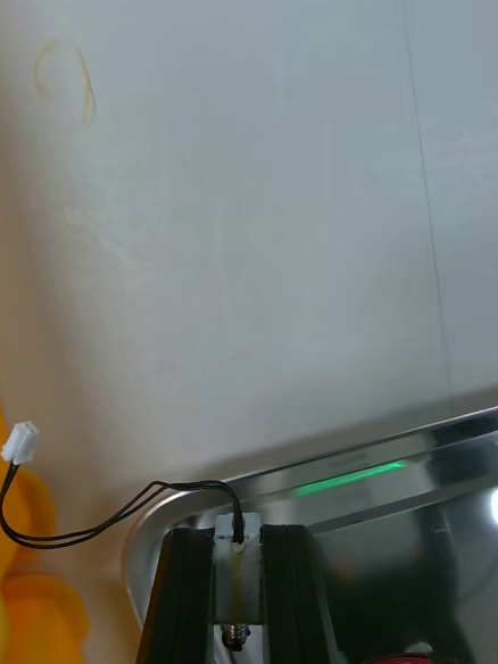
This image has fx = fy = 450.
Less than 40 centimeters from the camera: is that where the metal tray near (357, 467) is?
yes
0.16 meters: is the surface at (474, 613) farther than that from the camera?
yes
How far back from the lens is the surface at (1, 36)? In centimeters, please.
17.5
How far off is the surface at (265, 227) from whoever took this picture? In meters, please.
0.197
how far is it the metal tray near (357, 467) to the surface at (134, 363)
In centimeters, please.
11.7
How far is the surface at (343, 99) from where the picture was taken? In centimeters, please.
18.9
